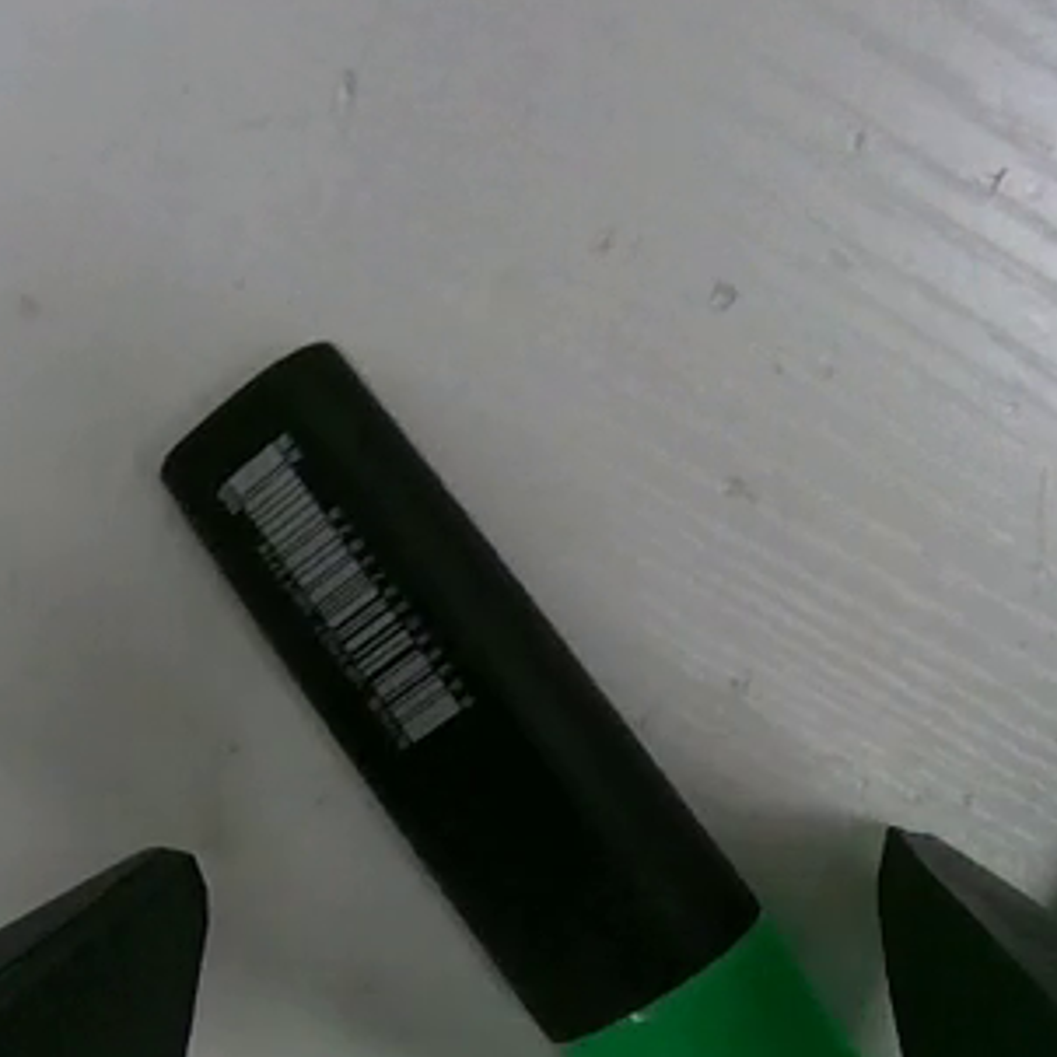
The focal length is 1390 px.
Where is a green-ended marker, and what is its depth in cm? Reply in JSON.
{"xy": [561, 841], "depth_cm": 13.6}
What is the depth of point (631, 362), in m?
0.142
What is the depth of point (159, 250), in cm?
14.2
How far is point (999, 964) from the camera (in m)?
0.106
